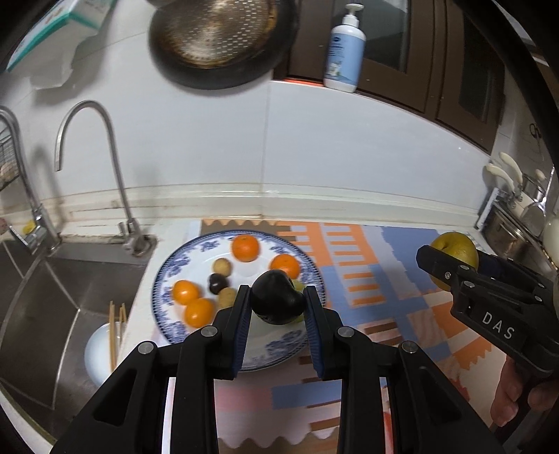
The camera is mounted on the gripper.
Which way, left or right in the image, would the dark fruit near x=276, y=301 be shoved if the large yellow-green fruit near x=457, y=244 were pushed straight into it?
left

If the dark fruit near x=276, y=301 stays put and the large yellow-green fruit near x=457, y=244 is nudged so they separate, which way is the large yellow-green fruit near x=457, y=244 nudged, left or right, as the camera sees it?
right

